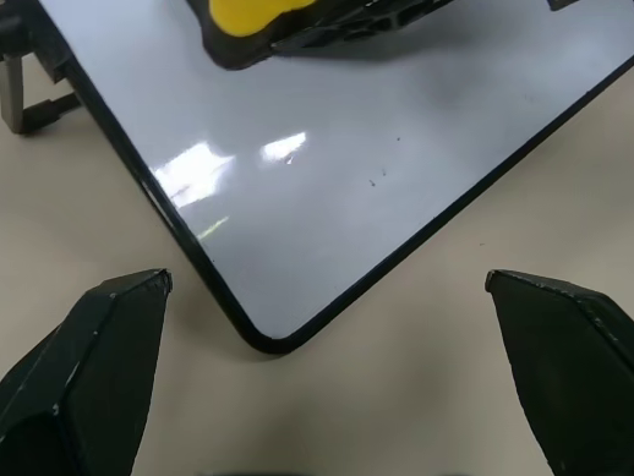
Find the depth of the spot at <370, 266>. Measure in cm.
16.6
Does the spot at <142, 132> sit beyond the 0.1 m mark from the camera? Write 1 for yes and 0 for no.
1
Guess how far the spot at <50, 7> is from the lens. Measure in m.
0.138
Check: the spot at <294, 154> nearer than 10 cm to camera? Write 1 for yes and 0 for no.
0
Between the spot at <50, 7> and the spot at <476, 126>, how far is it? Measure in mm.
156
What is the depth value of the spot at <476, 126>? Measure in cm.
19.8
